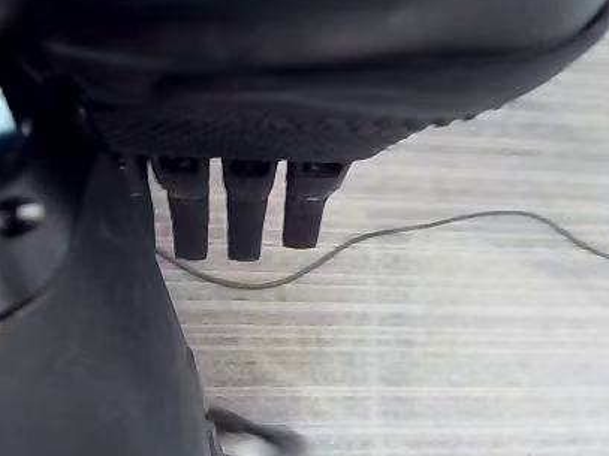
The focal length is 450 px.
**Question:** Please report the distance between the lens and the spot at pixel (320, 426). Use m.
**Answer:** 0.58m

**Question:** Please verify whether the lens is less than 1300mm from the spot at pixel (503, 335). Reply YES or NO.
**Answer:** YES

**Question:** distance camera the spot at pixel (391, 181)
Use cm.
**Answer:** 66cm

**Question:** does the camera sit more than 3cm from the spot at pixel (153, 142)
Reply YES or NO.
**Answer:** YES

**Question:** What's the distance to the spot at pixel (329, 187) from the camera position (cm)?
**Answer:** 13cm

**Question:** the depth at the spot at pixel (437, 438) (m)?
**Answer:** 0.60m

